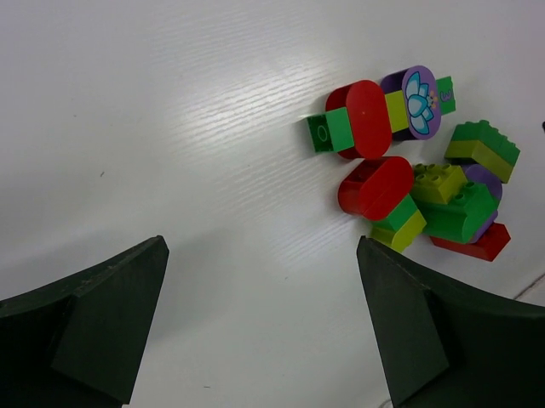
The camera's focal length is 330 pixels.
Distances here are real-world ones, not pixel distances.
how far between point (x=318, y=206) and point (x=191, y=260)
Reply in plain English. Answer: The distance of point (x=318, y=206) from point (x=191, y=260) is about 11.7 cm.
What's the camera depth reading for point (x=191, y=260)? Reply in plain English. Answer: Looking through the camera, point (x=191, y=260) is about 25.7 cm away.
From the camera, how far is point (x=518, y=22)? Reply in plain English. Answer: The camera is separated from point (x=518, y=22) by 36.2 cm.
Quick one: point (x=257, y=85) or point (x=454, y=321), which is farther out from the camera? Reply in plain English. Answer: Comparing how far point (x=454, y=321) and point (x=257, y=85) are from the camera, the farther is point (x=257, y=85).
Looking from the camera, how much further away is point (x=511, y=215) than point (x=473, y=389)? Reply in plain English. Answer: The camera's distance to point (x=511, y=215) is greater than its distance to point (x=473, y=389) by 32.9 cm.
